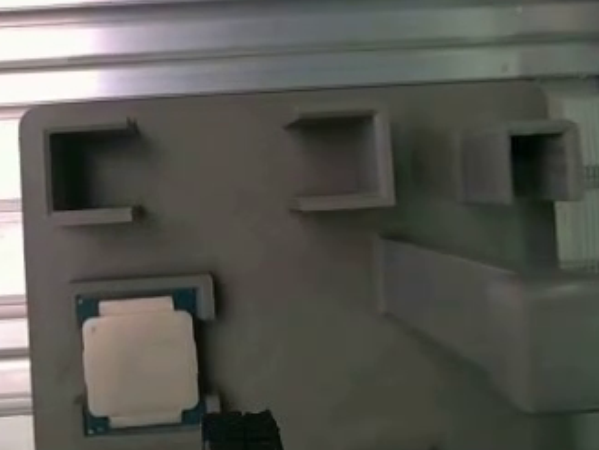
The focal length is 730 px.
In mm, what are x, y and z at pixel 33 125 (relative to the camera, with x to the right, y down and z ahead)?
(-108, -40, 283)

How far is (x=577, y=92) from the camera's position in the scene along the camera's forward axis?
1.063 feet

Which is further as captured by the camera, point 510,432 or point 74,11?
point 510,432

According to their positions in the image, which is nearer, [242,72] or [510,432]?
[242,72]

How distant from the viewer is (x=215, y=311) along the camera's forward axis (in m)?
0.298

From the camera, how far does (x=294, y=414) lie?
305 millimetres

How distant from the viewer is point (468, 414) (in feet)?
1.042

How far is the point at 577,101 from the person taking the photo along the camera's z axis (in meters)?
0.323

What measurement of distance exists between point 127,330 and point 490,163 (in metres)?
0.150

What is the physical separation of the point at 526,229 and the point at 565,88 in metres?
0.063

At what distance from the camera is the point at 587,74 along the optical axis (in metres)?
0.324

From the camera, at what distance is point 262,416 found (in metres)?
0.163

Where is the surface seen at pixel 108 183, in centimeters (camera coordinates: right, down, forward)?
(-7.7, -1.7, 28.9)

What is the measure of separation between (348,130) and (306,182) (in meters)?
0.027

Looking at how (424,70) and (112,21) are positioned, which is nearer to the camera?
(112,21)

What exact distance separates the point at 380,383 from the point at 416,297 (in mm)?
65

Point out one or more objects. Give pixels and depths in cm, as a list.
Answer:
- cpu [140,368]: 27.9 cm
- fixture [310,282]: 30.3 cm

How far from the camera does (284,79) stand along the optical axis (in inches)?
11.95
